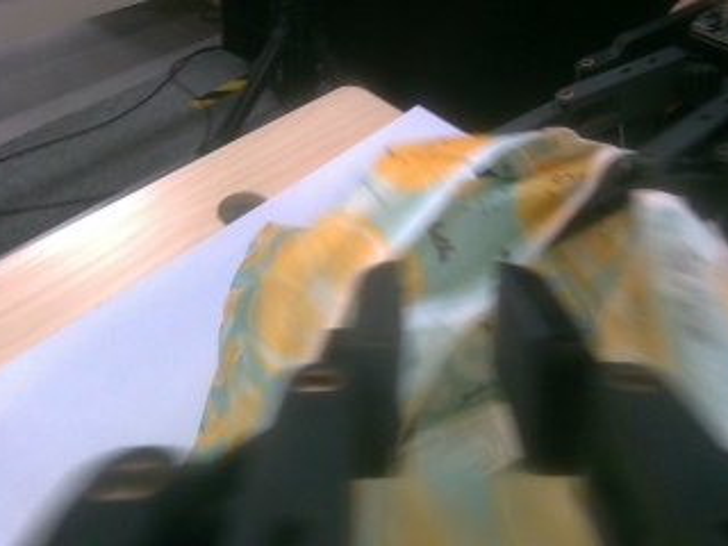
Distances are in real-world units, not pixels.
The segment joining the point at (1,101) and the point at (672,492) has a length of 1858 mm.
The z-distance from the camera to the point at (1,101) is 1483 mm.
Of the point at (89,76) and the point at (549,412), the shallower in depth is the point at (549,412).
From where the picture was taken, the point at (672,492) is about 49 mm away.
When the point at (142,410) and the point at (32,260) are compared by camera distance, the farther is the point at (32,260).
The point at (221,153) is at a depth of 527 mm.
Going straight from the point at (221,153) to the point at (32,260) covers 198 mm.
